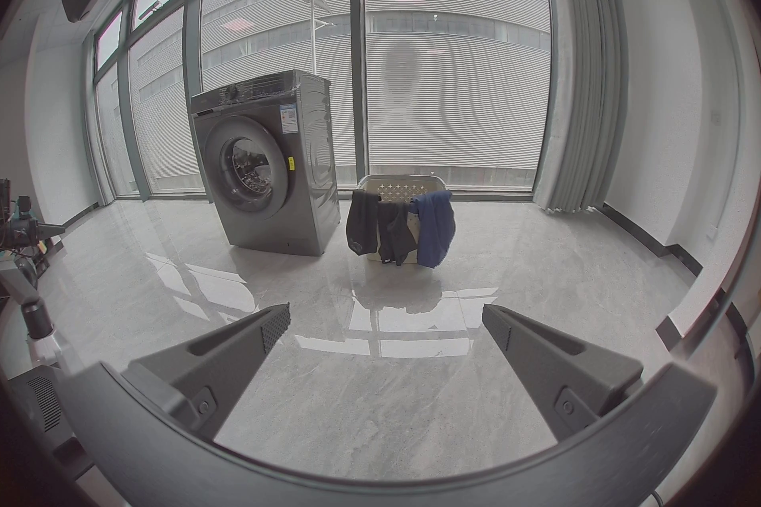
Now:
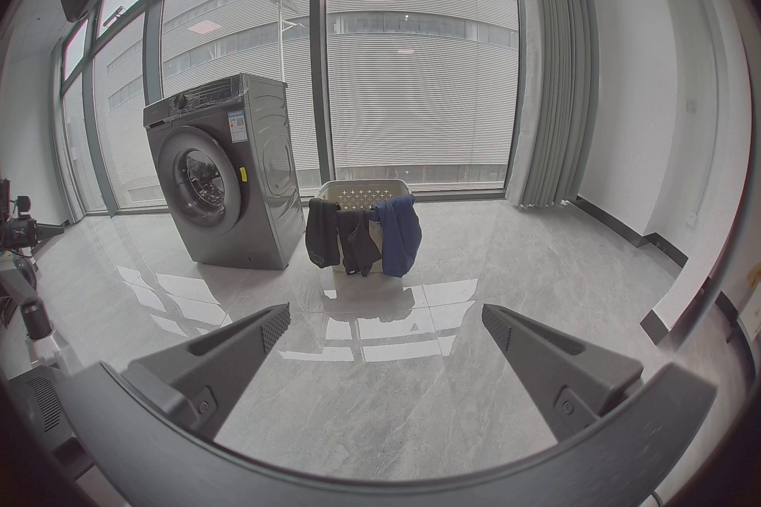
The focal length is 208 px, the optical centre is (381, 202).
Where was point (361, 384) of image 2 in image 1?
[393, 364]
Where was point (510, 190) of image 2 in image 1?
[539, 194]
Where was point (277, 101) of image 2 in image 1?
[320, 97]
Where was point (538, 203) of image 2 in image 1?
[565, 208]
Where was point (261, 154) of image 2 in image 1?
[308, 145]
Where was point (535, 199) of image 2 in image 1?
[562, 204]
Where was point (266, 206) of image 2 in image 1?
[309, 195]
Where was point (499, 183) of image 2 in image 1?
[527, 187]
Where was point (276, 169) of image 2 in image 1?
[318, 162]
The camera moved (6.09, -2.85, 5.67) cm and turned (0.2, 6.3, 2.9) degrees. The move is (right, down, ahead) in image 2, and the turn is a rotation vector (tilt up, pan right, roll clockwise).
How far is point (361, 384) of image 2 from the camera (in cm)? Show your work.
Same point in image 1: (393, 364)
Lens distortion: too large to triangulate
Estimated depth ≈ 46.2 cm
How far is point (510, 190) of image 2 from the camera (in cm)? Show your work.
Same point in image 1: (539, 194)
Lens distortion: too large to triangulate
Estimated depth ≈ 143.4 cm
